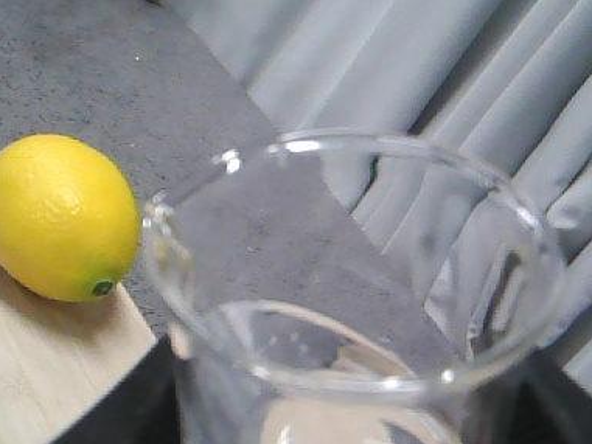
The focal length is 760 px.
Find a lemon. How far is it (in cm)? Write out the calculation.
Pixel: (59, 221)
Endpoints: (5, 269), (112, 163)
Size in pixels = sqrt((112 - 5)^2 + (269 - 163)^2) = 151 px
Physical size: about 6.4 cm
Depth = focal length * physical size / size in pixels = 760 * 6.4 / 151 = 32.2 cm
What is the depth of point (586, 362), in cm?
57.4
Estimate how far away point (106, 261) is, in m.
0.327
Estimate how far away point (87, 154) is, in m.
0.347
